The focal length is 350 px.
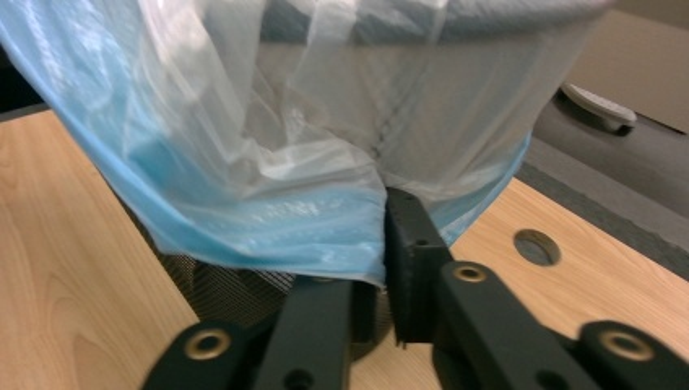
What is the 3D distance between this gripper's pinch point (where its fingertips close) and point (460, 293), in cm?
5.2

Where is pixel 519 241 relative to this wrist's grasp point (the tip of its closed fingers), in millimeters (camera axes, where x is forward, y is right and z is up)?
(271, 182, -44)

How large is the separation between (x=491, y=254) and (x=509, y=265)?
20 millimetres

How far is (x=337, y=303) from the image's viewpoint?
0.208 feet

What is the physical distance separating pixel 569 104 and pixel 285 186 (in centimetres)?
210.1

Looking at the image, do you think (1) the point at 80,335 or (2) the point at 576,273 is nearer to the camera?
(1) the point at 80,335

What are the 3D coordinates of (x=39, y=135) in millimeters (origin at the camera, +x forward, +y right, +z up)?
(440, -381, 74)

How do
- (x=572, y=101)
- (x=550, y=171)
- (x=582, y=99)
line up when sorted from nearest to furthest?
(x=550, y=171) → (x=582, y=99) → (x=572, y=101)

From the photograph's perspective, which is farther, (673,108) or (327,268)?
(673,108)

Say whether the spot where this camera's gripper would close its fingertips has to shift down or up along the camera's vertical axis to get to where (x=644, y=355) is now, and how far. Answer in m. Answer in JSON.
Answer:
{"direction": "down", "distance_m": 0.017}

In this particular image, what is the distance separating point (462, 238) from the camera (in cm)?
37.5

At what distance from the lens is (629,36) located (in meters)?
1.089

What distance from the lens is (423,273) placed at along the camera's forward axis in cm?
7.5

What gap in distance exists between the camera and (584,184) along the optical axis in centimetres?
135.8

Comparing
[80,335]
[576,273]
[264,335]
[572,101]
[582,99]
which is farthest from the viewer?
[572,101]

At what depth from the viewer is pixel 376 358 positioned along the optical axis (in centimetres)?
28.5

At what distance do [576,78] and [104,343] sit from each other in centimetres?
151.2

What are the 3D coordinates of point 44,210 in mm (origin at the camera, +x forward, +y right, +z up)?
(363, -310, -16)

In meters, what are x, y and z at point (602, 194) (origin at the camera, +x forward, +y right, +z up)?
(1.326, 0.977, 0.002)

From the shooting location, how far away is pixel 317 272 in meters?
0.074

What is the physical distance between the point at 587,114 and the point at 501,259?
1773 millimetres

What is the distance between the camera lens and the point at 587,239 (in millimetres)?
390

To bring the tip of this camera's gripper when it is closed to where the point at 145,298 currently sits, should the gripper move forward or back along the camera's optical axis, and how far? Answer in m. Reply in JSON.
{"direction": "forward", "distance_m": 0.192}

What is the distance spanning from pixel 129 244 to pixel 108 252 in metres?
0.019

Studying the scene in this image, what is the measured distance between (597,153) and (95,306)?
179.5cm

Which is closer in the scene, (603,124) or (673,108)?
(673,108)

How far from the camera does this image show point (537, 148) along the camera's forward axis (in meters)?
1.499
